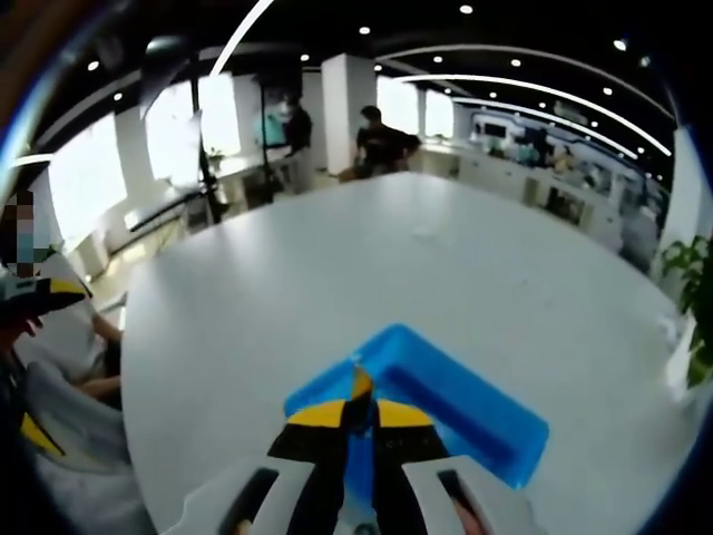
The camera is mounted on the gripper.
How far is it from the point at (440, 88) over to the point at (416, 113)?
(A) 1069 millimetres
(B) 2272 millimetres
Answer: A
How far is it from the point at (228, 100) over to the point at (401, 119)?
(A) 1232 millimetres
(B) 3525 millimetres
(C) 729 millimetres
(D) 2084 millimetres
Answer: B
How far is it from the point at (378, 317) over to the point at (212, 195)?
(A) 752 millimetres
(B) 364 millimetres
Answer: A
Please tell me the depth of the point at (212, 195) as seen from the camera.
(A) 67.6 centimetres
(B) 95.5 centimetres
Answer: A
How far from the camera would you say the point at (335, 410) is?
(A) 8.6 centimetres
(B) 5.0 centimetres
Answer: A
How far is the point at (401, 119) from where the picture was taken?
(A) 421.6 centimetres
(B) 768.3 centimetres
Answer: A
